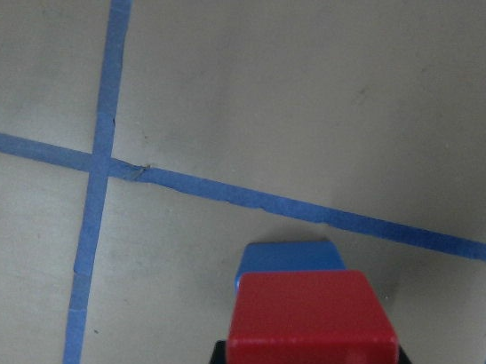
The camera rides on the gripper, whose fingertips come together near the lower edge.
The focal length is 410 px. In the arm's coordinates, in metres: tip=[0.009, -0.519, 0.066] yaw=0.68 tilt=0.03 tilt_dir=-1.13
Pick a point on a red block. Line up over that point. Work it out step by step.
Red block: at (313, 348)
Going straight down, the gripper lands at: (304, 361)
Offset right in the picture ~ 0.000 m
Offset up in the picture ~ 0.023 m
Picture right, in the arm's axes = (cos(yaw), sin(yaw)) = (cos(0.68), sin(0.68)) = (0.778, 0.629)
Picture up, in the arm's axes = (-sin(yaw), cos(yaw)) = (-0.629, 0.778)
Move = offset right * picture right + offset up * picture up = 0.000 * (0.778, 0.629) + 0.023 * (-0.629, 0.778) = (-0.014, 0.018) m
New position = tip + move = (0.009, -0.519) + (-0.014, 0.018) = (-0.005, -0.501) m
Length of the move = sqrt((-0.014)**2 + 0.018**2) = 0.023 m
Lined up already (within 0.02 m)? 0.023 >= 0.02, so no
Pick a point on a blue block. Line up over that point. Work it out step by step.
Blue block: at (299, 255)
Going straight down, the gripper lands at: (304, 361)
Offset right in the picture ~ 0.000 m
Offset up in the picture ~ 0.031 m
Picture right, in the arm's axes = (cos(yaw), sin(yaw)) = (cos(0.68), sin(0.68)) = (0.778, 0.629)
Picture up, in the arm's axes = (-sin(yaw), cos(yaw)) = (-0.629, 0.778)
Move = offset right * picture right + offset up * picture up = 0.000 * (0.778, 0.629) + 0.031 * (-0.629, 0.778) = (-0.019, 0.024) m
New position = tip + move = (0.009, -0.519) + (-0.019, 0.024) = (-0.010, -0.495) m
Length of the move = sqrt((-0.019)**2 + 0.024**2) = 0.031 m
Lined up already (within 0.02 m)? 0.031 >= 0.02, so no
